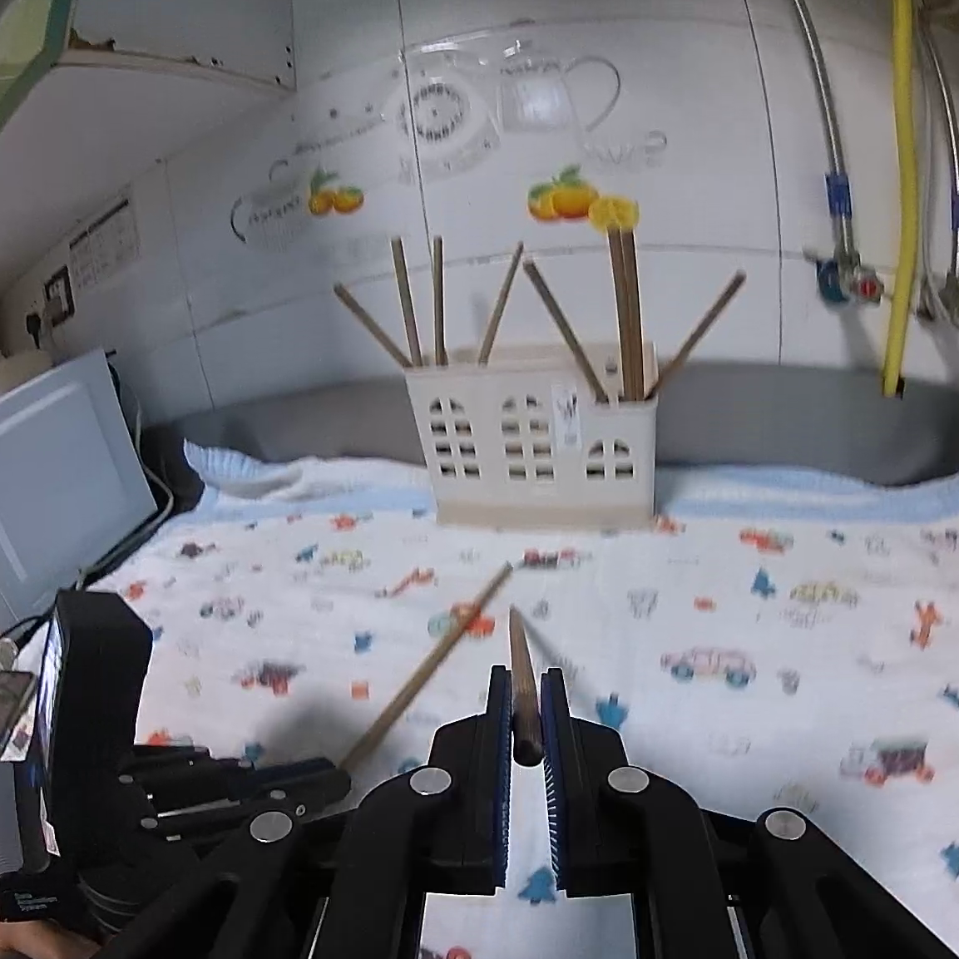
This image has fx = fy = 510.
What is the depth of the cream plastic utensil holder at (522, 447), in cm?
41.0
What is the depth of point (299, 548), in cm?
44.7
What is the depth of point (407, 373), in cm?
37.8
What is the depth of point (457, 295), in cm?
45.0
